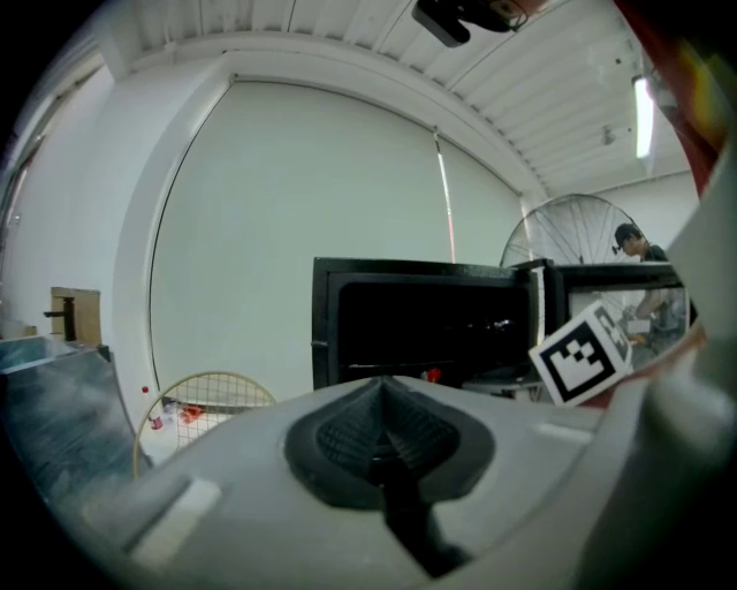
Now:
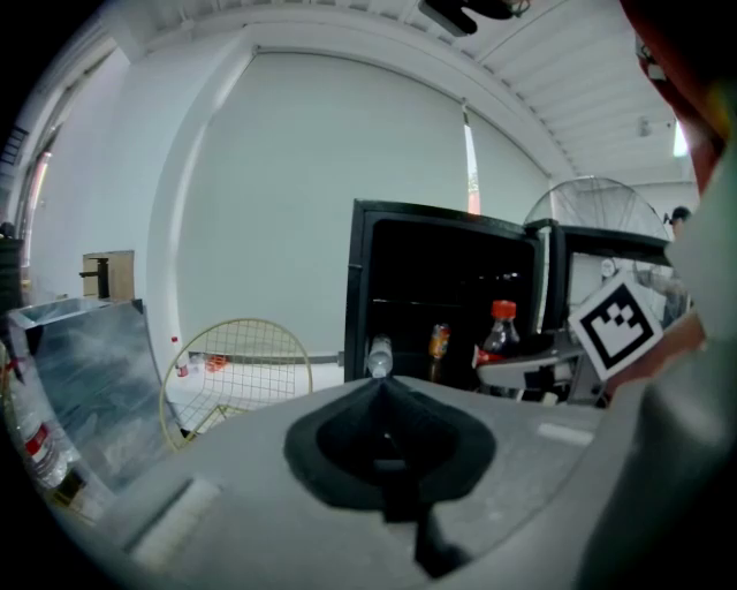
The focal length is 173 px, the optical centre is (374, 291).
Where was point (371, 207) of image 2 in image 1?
[336, 268]
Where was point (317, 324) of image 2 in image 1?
[294, 373]
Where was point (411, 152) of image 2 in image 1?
[385, 185]
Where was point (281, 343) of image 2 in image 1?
[255, 399]
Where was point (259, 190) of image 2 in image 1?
[227, 230]
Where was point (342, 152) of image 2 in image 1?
[314, 188]
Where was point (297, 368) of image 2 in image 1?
hidden
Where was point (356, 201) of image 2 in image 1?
[317, 259]
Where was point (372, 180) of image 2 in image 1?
[346, 216]
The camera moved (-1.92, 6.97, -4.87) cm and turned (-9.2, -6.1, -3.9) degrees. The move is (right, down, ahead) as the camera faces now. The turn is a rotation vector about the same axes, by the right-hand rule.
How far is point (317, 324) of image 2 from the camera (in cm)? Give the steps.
In image 1: (294, 373)
Lens distortion: too large to triangulate
Depth by eye ≈ 87.5 cm
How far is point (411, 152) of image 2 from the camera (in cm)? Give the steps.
In image 1: (385, 185)
Lens distortion: too large to triangulate
Depth by eye ≈ 90.4 cm
